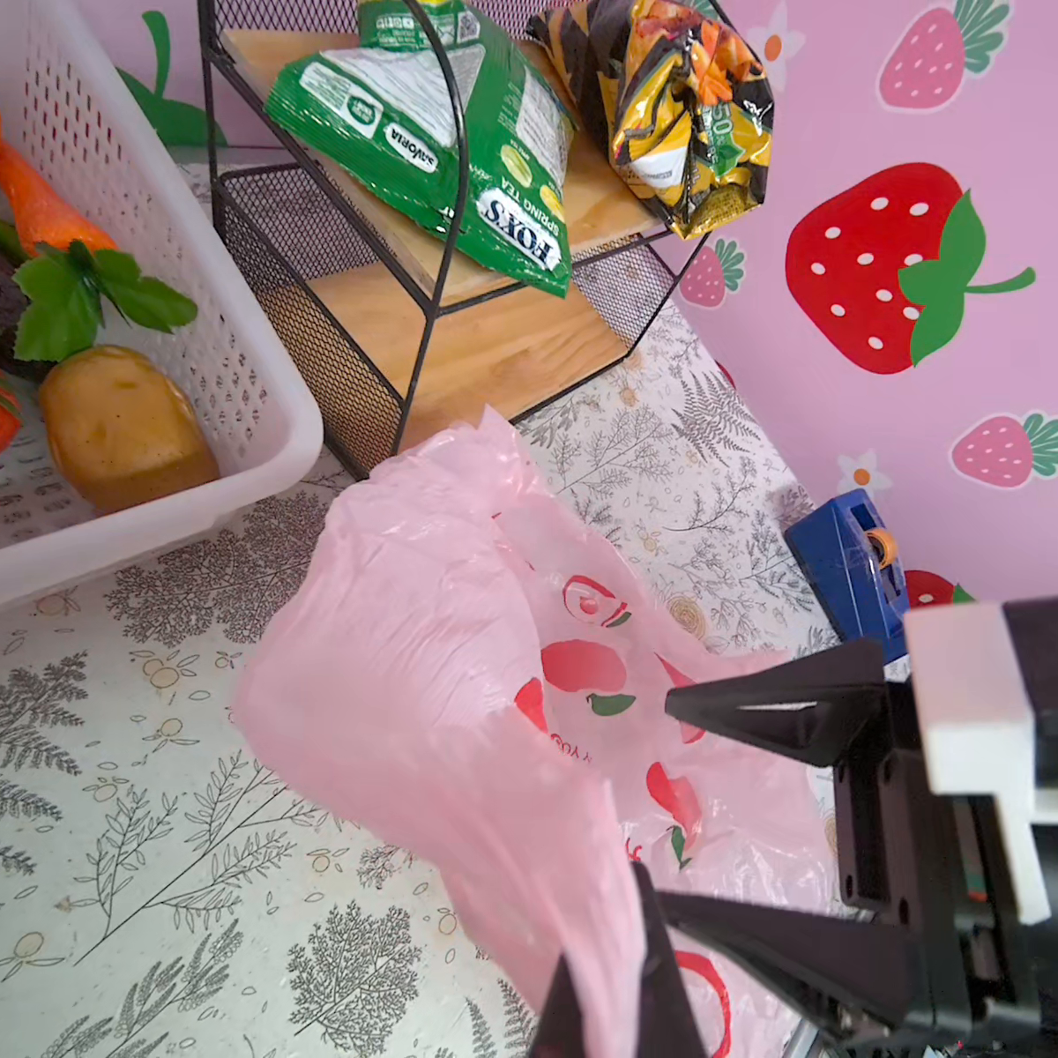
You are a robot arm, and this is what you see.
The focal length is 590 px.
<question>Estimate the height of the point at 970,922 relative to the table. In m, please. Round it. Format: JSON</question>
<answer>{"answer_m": 0.25}</answer>
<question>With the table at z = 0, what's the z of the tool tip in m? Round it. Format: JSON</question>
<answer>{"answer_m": 0.27}</answer>
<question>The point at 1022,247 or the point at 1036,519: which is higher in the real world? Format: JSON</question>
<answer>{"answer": "point at 1022,247"}</answer>
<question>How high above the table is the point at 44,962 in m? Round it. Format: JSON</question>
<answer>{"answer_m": 0.00}</answer>
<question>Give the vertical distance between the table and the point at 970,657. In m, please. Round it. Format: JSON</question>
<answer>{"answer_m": 0.29}</answer>
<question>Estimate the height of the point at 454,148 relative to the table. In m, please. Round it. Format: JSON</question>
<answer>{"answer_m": 0.20}</answer>
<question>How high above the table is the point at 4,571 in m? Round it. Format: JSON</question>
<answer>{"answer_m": 0.10}</answer>
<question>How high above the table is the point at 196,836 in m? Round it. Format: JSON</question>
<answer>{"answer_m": 0.00}</answer>
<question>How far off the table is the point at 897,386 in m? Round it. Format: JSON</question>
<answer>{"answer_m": 0.11}</answer>
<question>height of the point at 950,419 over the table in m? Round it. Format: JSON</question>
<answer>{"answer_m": 0.13}</answer>
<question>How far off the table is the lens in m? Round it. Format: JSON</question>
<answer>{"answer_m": 0.36}</answer>
